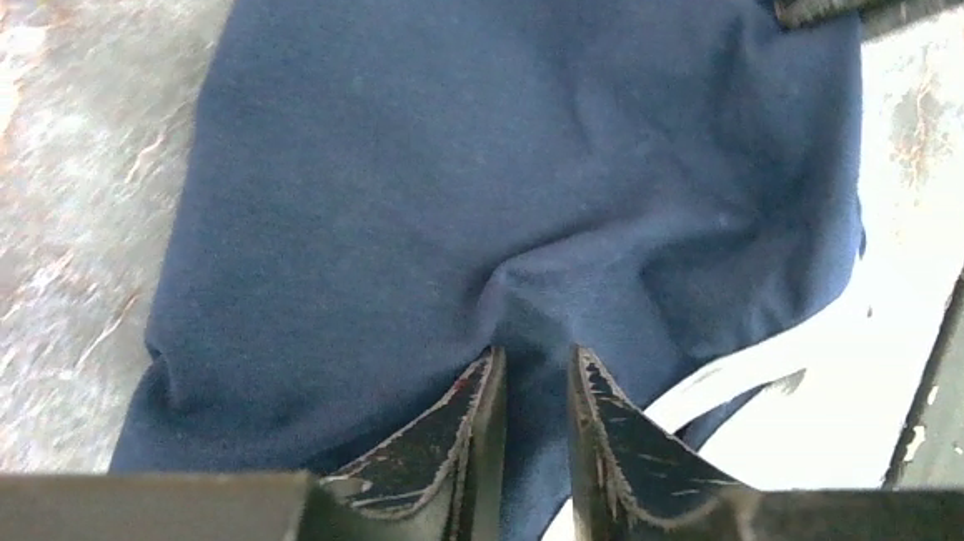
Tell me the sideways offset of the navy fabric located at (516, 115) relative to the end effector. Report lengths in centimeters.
left 0.4
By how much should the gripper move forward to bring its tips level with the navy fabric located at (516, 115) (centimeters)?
4.4
